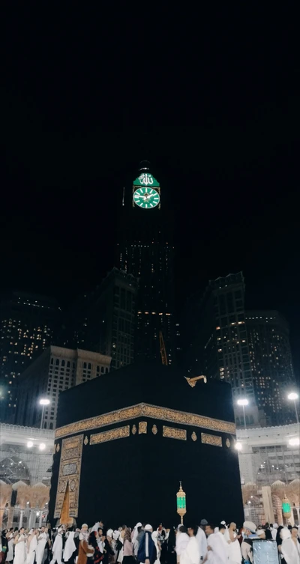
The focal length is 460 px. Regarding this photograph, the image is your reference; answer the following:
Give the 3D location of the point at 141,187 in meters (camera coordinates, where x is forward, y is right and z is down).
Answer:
(75.06, -1.40, -15.29)

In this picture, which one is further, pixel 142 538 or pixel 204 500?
pixel 204 500

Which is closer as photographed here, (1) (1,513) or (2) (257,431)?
(1) (1,513)

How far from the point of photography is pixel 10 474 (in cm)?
3384

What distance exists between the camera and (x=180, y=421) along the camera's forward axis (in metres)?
16.7

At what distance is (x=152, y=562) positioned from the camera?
8.91m

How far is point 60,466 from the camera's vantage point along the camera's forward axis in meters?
18.7

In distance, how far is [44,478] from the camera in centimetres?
3528

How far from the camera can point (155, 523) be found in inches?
559

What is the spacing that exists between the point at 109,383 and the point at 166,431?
297cm

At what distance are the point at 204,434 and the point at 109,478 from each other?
384cm

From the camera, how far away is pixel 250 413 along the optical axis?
70.2m

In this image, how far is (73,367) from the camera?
75.4m

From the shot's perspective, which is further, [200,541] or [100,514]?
[100,514]

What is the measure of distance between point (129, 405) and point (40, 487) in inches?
530

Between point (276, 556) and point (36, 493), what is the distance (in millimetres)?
21991

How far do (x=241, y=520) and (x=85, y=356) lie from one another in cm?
6108

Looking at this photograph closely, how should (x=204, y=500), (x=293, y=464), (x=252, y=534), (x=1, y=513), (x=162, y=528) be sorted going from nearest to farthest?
(x=252, y=534) → (x=162, y=528) → (x=204, y=500) → (x=1, y=513) → (x=293, y=464)

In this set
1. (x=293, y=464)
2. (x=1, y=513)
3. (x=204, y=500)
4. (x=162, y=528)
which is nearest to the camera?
(x=162, y=528)

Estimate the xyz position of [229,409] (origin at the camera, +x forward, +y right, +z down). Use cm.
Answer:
(1880, 321, 516)

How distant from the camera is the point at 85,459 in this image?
1745 cm

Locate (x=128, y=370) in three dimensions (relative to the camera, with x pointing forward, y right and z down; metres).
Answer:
(16.97, -0.78, 3.24)

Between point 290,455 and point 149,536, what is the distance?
29.7 m
